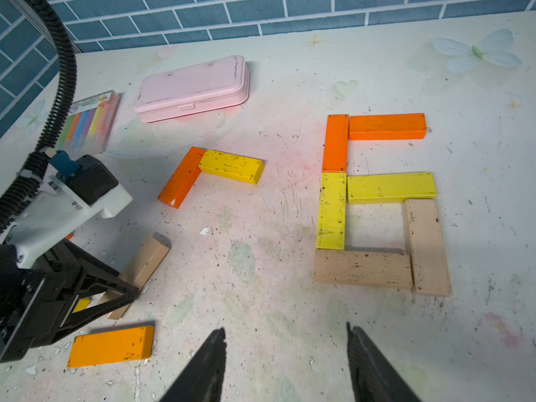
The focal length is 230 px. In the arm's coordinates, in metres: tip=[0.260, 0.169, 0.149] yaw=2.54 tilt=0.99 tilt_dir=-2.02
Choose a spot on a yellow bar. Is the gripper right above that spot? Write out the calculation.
Yellow bar: pixel (332, 216)
Where the gripper would land: (313, 341)
Error right in the picture ≈ 0.029 m
Error up in the picture ≈ 0.112 m
Picture right, in the arm's axes = (cos(yaw), sin(yaw)) = (cos(2.54), sin(2.54)) = (-0.824, 0.566)
Picture up, in the arm's axes = (-sin(yaw), cos(yaw)) = (-0.566, -0.824)
Move = error right · picture right + error up · picture up = 0.029 · (-0.824, 0.566) + 0.112 · (-0.566, -0.824) = (-0.087, -0.076) m
Goal = tip + move = (0.260, 0.169) + (-0.087, -0.076) = (0.173, 0.093) m
Length of the move = √((-0.087)² + (-0.076)²) = 0.116 m
Lined up (within 0.02 m)? 0.116 ≥ 0.02, so no
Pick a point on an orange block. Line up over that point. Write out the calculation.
Orange block: pixel (388, 126)
Where the gripper would land: (313, 341)
Error right in the picture ≈ 0.109 m
Error up in the picture ≈ 0.223 m
Picture right, in the arm's axes = (cos(yaw), sin(yaw)) = (cos(2.54), sin(2.54)) = (-0.824, 0.566)
Picture up, in the arm's axes = (-sin(yaw), cos(yaw)) = (-0.566, -0.824)
Move = error right · picture right + error up · picture up = 0.109 · (-0.824, 0.566) + 0.223 · (-0.566, -0.824) = (-0.216, -0.122) m
Goal = tip + move = (0.260, 0.169) + (-0.216, -0.122) = (0.044, 0.047) m
Length of the move = √((-0.216)² + (-0.122)²) = 0.248 m
Lined up already (within 0.02 m)? 0.248 ≥ 0.02, so no
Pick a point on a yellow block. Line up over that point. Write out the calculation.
Yellow block: pixel (379, 189)
Where the gripper would land: (313, 341)
Error right in the picture ≈ 0.083 m
Error up in the picture ≈ 0.139 m
Picture right, in the arm's axes = (cos(yaw), sin(yaw)) = (cos(2.54), sin(2.54)) = (-0.824, 0.566)
Picture up, in the arm's axes = (-sin(yaw), cos(yaw)) = (-0.566, -0.824)
Move = error right · picture right + error up · picture up = 0.083 · (-0.824, 0.566) + 0.139 · (-0.566, -0.824) = (-0.147, -0.068) m
Goal = tip + move = (0.260, 0.169) + (-0.147, -0.068) = (0.113, 0.101) m
Length of the move = √((-0.147)² + (-0.068)²) = 0.162 m
Lined up already (within 0.02 m)? 0.162 ≥ 0.02, so no
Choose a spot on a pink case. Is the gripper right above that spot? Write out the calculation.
Pink case: pixel (209, 85)
Where the gripper would land: (313, 341)
Error right in the picture ≈ -0.144 m
Error up in the picture ≈ 0.340 m
Picture right, in the arm's axes = (cos(yaw), sin(yaw)) = (cos(2.54), sin(2.54)) = (-0.824, 0.566)
Picture up, in the arm's axes = (-sin(yaw), cos(yaw)) = (-0.566, -0.824)
Move = error right · picture right + error up · picture up = -0.144 · (-0.824, 0.566) + 0.340 · (-0.566, -0.824) = (-0.074, -0.362) m
Goal = tip + move = (0.260, 0.169) + (-0.074, -0.362) = (0.186, -0.193) m
Length of the move = √((-0.074)² + (-0.362)²) = 0.369 m
Lined up (within 0.02 m)? 0.369 ≥ 0.02, so no
